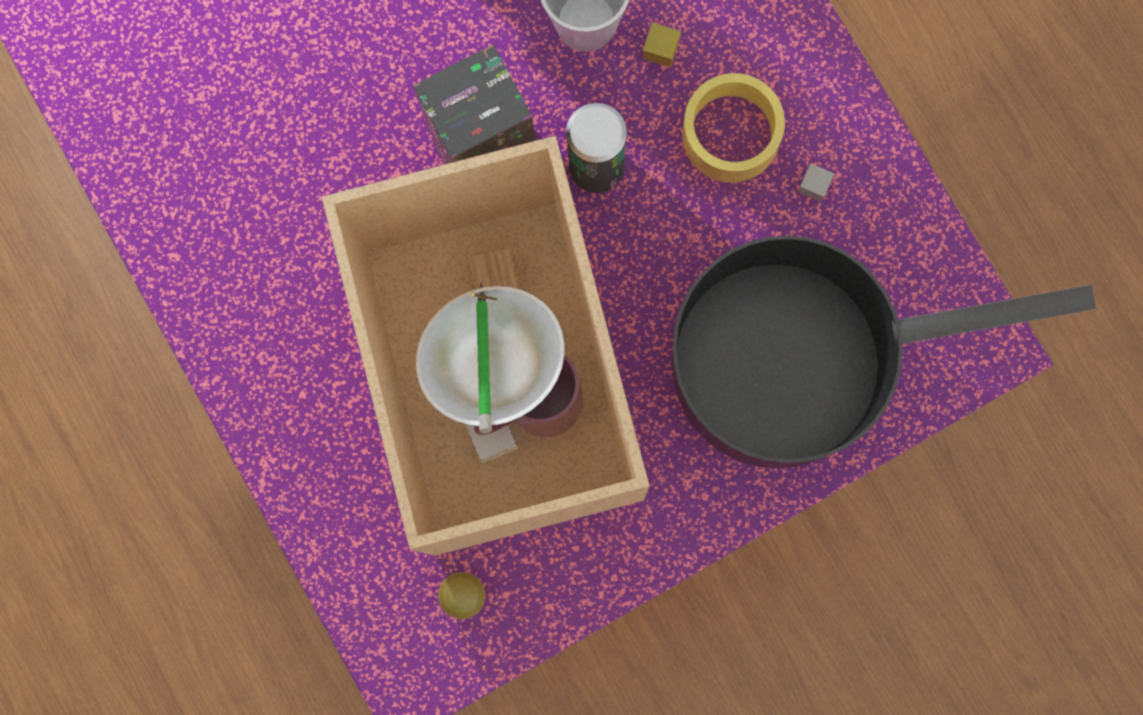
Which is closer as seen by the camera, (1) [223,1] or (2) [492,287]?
(2) [492,287]

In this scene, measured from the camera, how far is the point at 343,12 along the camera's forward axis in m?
1.804

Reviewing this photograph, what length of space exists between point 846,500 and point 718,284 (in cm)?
80.1

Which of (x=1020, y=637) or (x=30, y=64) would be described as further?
(x=1020, y=637)

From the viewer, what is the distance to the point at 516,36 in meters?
1.798

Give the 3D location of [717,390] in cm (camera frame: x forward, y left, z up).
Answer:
(174.6, -13.6, -3.0)

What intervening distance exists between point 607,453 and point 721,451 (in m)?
0.106

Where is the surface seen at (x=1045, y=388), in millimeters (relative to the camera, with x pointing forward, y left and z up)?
(2498, -630, -41)

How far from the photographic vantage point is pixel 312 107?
179.2 cm

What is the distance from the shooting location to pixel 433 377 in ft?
5.374

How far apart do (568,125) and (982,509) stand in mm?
1071

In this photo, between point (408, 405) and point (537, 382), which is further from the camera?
point (408, 405)

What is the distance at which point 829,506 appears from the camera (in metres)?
2.483

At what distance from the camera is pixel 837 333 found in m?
1.751

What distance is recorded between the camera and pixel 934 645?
8.061 ft

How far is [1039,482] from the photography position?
2.482 metres

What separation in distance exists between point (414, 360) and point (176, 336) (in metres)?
0.226
